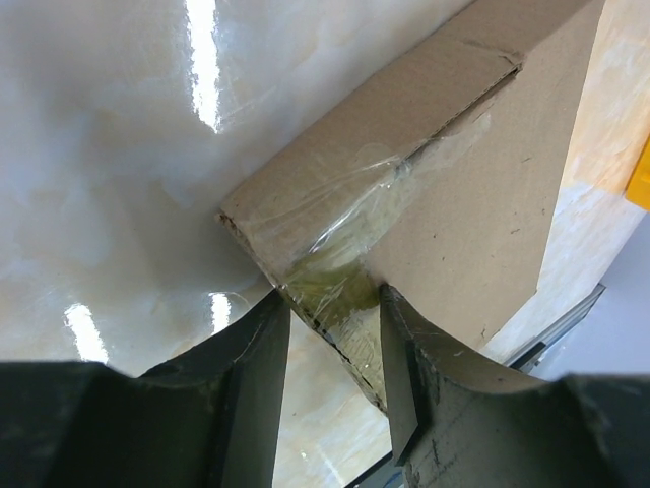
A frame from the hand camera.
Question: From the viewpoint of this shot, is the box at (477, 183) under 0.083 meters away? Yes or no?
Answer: no

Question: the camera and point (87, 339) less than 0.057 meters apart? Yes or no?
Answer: no

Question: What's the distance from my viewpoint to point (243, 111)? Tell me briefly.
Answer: Somewhere near 0.104 meters.

